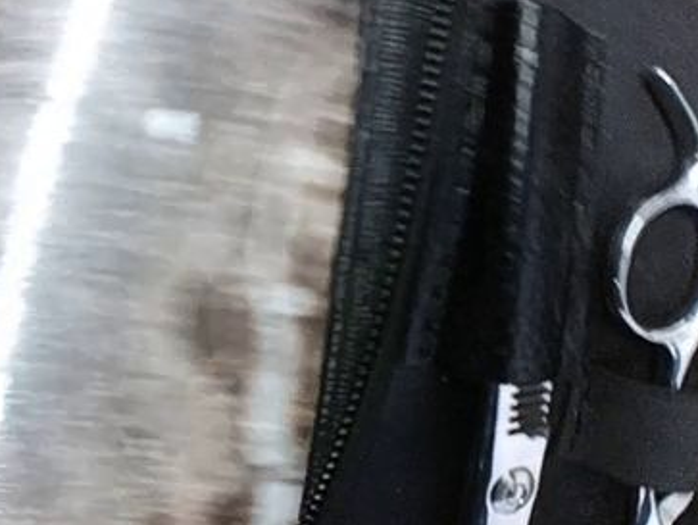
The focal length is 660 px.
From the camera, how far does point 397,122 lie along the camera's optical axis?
10.0 centimetres

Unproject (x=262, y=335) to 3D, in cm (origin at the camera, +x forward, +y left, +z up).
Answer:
(10.3, 1.4, -1.2)

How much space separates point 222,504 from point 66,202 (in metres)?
0.056

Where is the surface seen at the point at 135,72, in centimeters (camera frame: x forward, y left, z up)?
(9.4, 3.2, 2.9)

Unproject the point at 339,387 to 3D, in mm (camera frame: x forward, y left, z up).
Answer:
(104, 1, -20)

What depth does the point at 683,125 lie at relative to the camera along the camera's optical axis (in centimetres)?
11.0

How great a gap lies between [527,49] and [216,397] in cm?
7.4

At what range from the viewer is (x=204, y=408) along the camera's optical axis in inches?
4.04

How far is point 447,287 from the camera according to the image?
0.339 feet

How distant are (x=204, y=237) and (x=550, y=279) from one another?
0.175 ft

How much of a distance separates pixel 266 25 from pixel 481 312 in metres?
0.055

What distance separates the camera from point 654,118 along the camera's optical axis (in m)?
0.110

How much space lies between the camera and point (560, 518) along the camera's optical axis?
11.4cm

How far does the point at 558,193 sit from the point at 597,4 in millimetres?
38

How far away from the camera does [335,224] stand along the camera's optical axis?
0.102 meters

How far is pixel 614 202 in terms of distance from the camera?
109 mm

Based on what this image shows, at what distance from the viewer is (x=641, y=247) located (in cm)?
11.0

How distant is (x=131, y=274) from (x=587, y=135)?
0.075m
